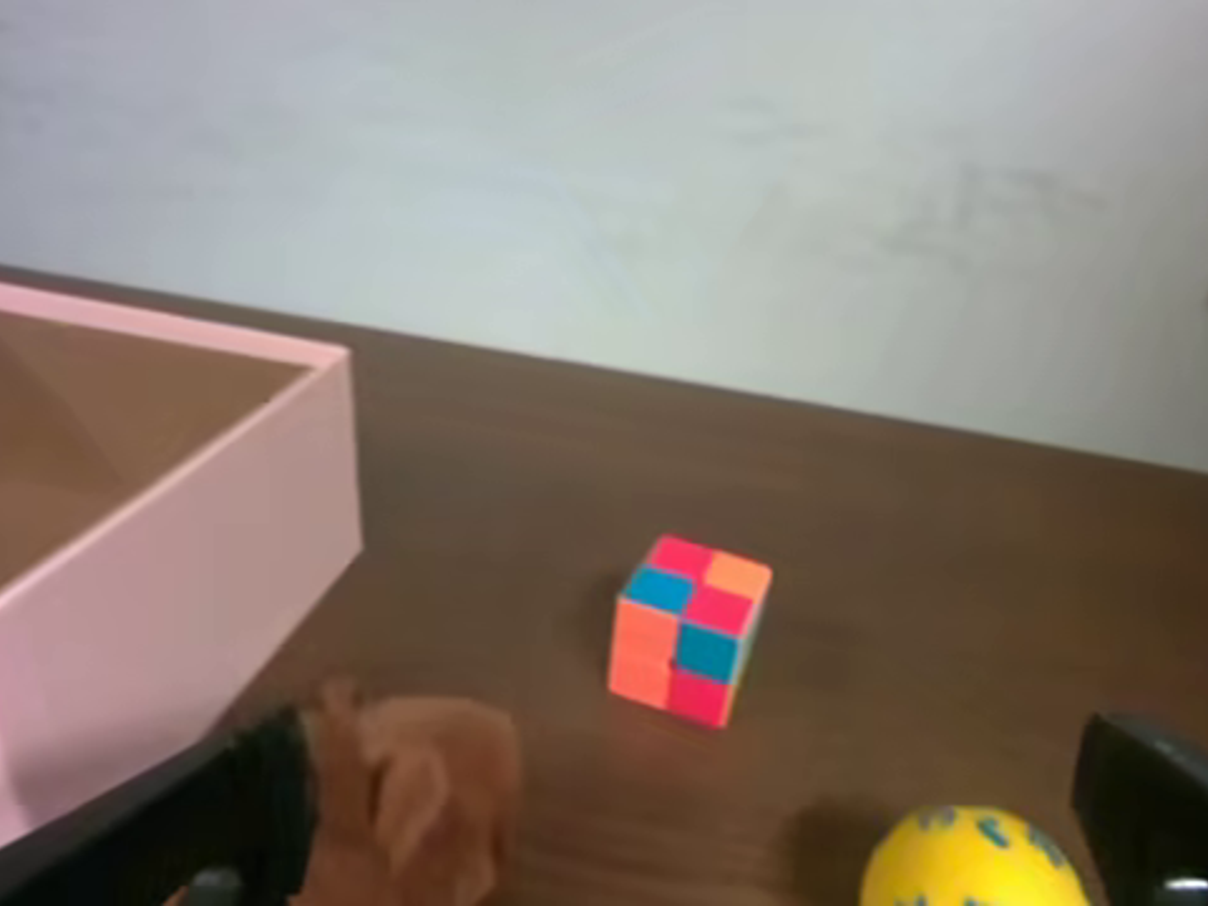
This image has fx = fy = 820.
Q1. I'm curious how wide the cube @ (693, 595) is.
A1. around 5.2 centimeters

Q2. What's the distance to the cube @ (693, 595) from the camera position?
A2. around 31.8 centimeters

